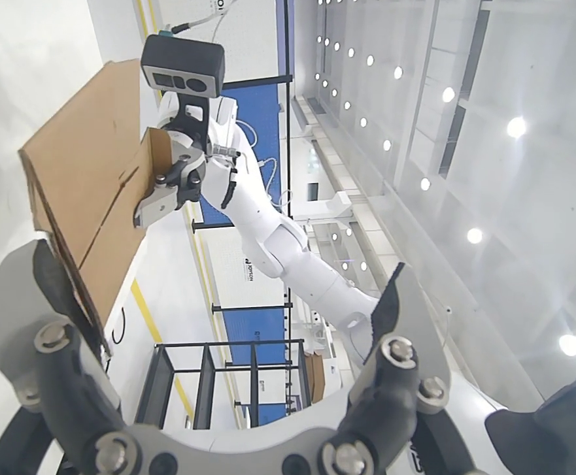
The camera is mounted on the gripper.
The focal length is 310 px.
Pixel (175, 172) closer than pixel (6, 320)? (yes/no)
Answer: no
Which has the larger distance to the camera, pixel (405, 67) or pixel (556, 377)?
Answer: pixel (405, 67)
how far away is pixel (524, 13) from the camera in this shot
Measure in meters.
Answer: 3.36
What's the camera's distance to pixel (491, 25)? Measure in meters.
Answer: 3.73
What depth would a depth sensor at the camera report for pixel (157, 322)? Measure in meters.
Answer: 2.23
Kindly provide the distance between pixel (491, 25) and pixel (405, 67). Measure in meters.
Answer: 1.54
